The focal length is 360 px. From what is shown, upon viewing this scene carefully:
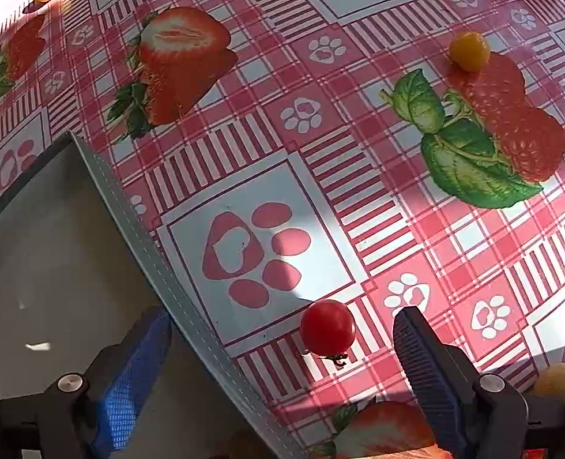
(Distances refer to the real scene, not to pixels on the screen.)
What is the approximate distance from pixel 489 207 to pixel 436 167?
0.102 feet

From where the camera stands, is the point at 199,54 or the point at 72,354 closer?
the point at 72,354

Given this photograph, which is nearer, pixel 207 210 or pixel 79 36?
pixel 207 210

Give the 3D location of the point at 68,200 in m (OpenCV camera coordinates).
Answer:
(-0.117, -0.015, 0.170)

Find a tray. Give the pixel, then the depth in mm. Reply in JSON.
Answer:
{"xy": [48, 260], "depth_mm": 167}

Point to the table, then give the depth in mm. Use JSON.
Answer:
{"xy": [394, 145], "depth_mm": 155}

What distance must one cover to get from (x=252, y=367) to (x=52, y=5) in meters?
0.330

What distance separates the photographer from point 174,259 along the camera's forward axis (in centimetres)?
16.2

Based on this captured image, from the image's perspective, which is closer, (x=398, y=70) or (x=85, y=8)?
(x=398, y=70)

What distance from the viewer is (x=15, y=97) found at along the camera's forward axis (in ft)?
0.669

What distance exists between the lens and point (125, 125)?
7.05 inches

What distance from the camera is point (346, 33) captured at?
0.168 m

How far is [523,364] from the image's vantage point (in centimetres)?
12.9

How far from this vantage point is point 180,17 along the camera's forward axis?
187 mm

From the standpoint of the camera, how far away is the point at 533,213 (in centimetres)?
13.9

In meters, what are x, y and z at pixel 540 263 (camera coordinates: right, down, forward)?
(0.120, 0.017, 0.134)

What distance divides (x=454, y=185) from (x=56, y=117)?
0.236 m

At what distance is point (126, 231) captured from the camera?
0.424ft

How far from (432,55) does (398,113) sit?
1.73 inches

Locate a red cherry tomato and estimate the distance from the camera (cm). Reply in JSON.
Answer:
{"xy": [327, 327], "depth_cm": 13.0}
